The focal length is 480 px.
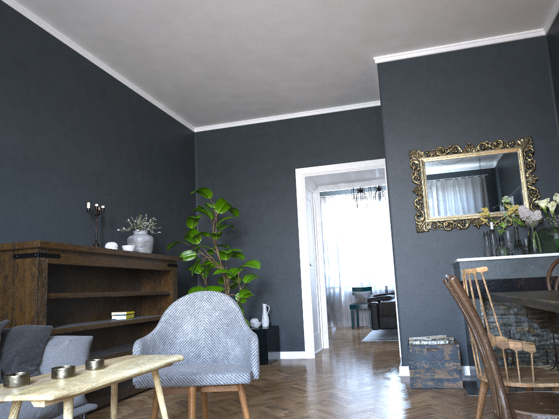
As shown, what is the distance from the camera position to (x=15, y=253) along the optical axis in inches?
121

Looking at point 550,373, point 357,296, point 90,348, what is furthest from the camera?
point 357,296

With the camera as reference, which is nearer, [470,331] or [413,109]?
[470,331]

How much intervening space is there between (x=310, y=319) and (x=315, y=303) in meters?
0.71

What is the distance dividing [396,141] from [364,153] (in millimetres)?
1228

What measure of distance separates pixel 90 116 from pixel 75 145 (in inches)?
14.9

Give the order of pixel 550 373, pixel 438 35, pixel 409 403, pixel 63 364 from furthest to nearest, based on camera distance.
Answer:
pixel 438 35
pixel 409 403
pixel 63 364
pixel 550 373

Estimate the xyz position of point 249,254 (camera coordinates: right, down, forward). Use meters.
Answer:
(-0.38, 0.47, 6.04)

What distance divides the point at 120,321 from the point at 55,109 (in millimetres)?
1789

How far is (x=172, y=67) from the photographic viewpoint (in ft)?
15.5

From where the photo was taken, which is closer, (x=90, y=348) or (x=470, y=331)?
(x=470, y=331)

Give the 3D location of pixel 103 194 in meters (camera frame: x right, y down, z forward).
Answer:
(-1.61, -0.21, 4.44)

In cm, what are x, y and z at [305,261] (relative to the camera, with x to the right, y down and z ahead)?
(31, 53, 580)

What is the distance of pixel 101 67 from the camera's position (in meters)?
4.57

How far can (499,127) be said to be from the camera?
4.35m

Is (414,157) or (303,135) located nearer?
(414,157)

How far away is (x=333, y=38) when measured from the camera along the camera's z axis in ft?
14.2

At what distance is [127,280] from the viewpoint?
4.60 m

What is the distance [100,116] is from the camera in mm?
4490

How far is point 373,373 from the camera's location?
174 inches

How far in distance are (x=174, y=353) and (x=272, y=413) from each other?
885 millimetres

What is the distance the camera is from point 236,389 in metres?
2.51

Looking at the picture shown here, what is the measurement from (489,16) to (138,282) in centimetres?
400
